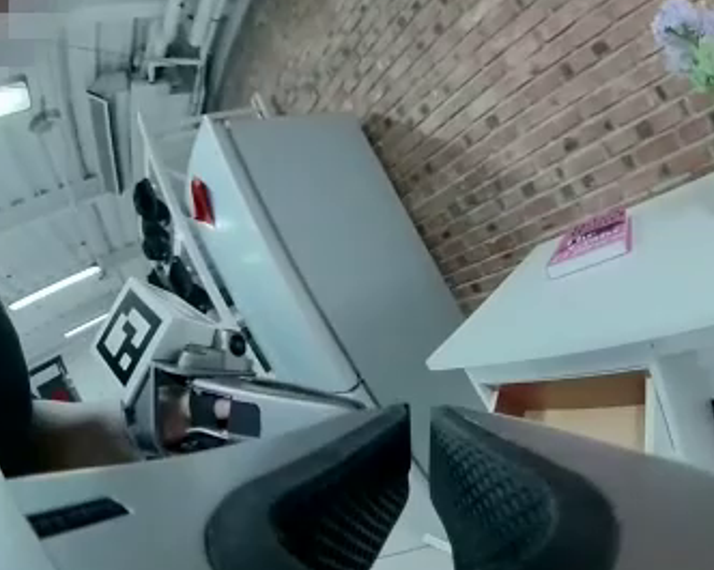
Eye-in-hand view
[request] Which is closer to where the photo was taken from, the drawer at [583, 407] or the spot at pixel [130, 338]?
[reply] the spot at pixel [130, 338]
[request] Between the spot at pixel [484, 110] and the drawer at [583, 407], how far is it? In centimetres, please.
[reply] roughly 85.9 cm
[request] The spot at pixel [224, 20] vs the spot at pixel [457, 291], which is nearer the lens?
[reply] the spot at pixel [457, 291]
[request] Ranking the spot at pixel [484, 110] and the spot at pixel [461, 203] by distance from the camera, which comes out farther?
[reply] the spot at pixel [461, 203]
[request] Quick one: the spot at pixel [280, 175] or the spot at pixel [654, 328], which is farther out from the camera?
[reply] the spot at pixel [280, 175]
